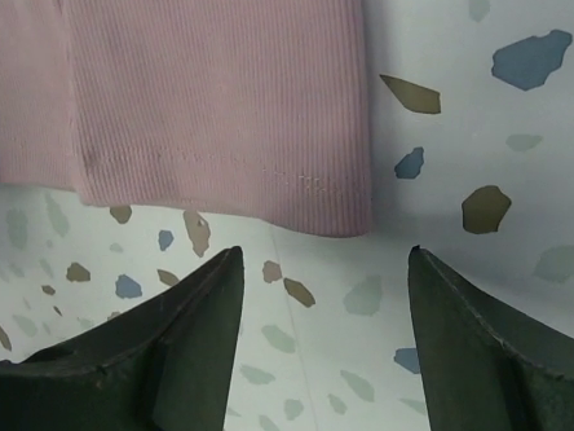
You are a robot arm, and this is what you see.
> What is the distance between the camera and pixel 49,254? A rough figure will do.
26cm from the camera.
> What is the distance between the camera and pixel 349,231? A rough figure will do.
15cm from the camera.
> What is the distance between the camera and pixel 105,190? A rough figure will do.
18cm from the camera.
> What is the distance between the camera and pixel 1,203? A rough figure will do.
26cm from the camera.
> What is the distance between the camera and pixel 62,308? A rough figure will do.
27cm from the camera.
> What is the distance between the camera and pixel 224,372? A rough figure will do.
13cm from the camera.
